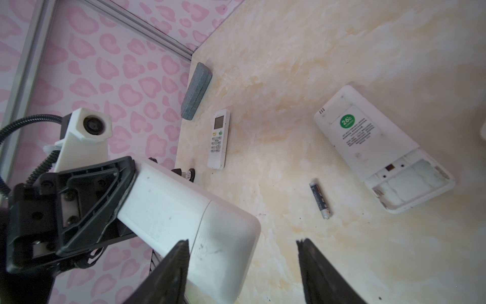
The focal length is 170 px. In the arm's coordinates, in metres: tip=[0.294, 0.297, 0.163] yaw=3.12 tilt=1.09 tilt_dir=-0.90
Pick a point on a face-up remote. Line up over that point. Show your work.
Face-up remote: pixel (216, 157)
Going straight down, the gripper lands at: (257, 246)
Error right in the image: about -0.238 m
Error up in the image: about 0.119 m
Image right, in the arm's axes = (cos(yaw), sin(yaw)) = (cos(3.12), sin(3.12)) = (-1.000, 0.022)
Image up, in the arm's axes = (-sin(yaw), cos(yaw)) = (-0.022, -1.000)
Move = error right * image right + error up * image up = -0.238 * (-1.000, 0.022) + 0.119 * (-0.022, -1.000) = (0.235, -0.124) m
Target = tip + move = (0.294, 0.297) + (0.235, -0.124) = (0.529, 0.173) m
Distance to move = sqrt(0.235^2 + (-0.124)^2) = 0.266 m
Lined up before the move (within 0.02 m)? 0.266 >= 0.02, so no
